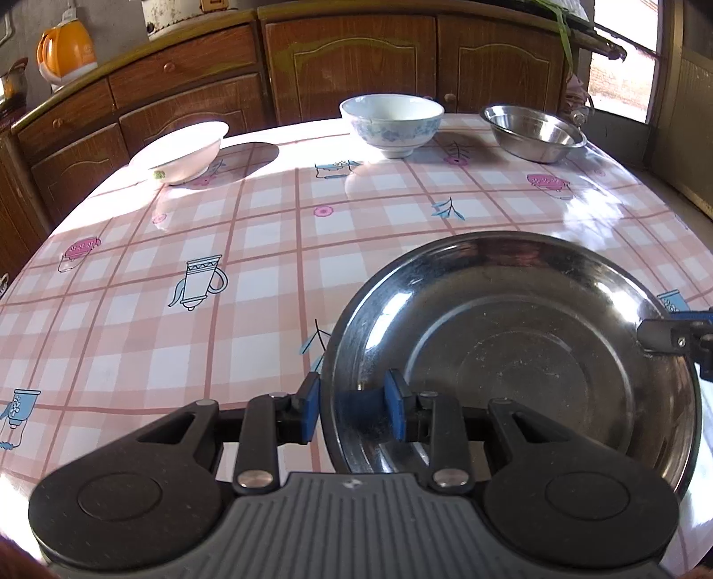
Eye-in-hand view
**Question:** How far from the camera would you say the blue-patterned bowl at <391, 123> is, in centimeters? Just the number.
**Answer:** 31.9

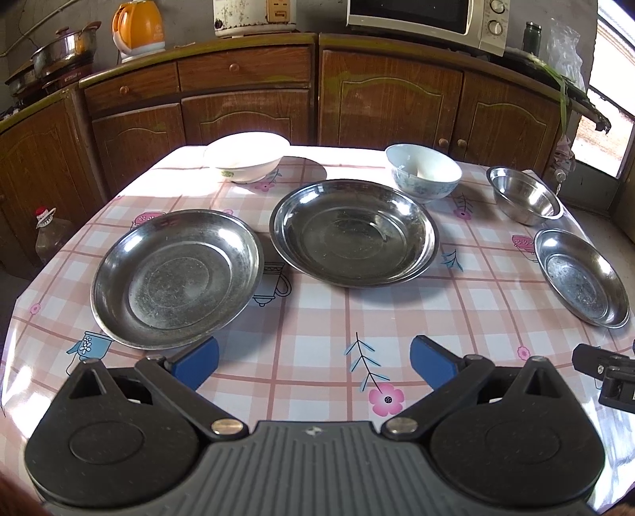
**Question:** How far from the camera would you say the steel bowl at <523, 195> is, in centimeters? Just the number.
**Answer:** 46.9

